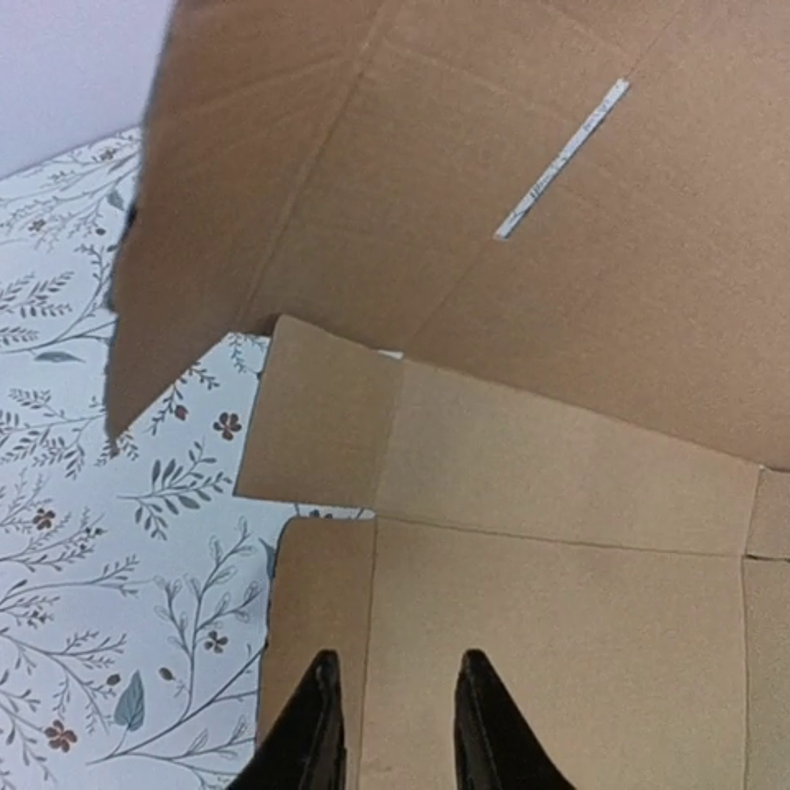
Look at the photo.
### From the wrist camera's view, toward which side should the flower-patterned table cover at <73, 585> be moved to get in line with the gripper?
right

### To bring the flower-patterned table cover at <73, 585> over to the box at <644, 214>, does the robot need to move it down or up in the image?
up

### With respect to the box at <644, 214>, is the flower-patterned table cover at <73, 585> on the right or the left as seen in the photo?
left

